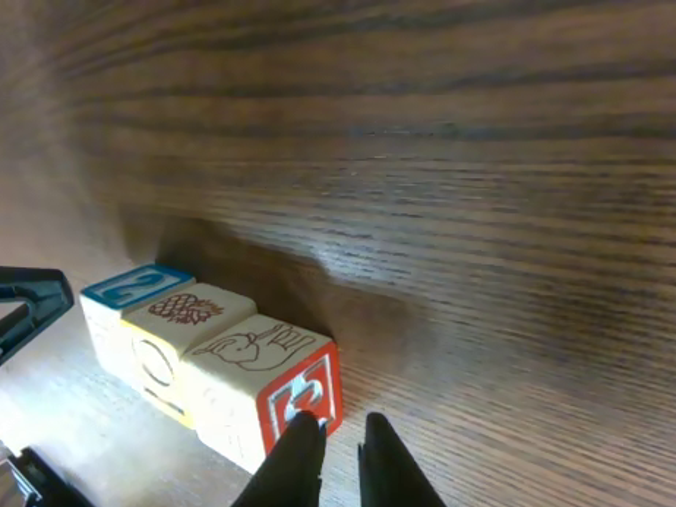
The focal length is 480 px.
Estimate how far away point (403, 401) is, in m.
0.12
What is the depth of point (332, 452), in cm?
15.0
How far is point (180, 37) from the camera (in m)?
0.13
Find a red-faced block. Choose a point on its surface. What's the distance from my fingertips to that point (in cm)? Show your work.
Where the fingertips would meet: pixel (337, 435), depth ~ 9.5 cm
Red-faced block: pixel (262, 371), depth ~ 11.6 cm
Forward = object depth - fingertip depth = 11.6 - 9.5 = 2.1 cm
Right of the fingertips ~ -1.8 cm
Down from the fingertips ~ -0.8 cm
Distance = sqrt(forward**2 + right**2 + down**2) = sqrt(2.1**2 + (-1.8)**2 + (-0.8)**2) = 2.9 cm
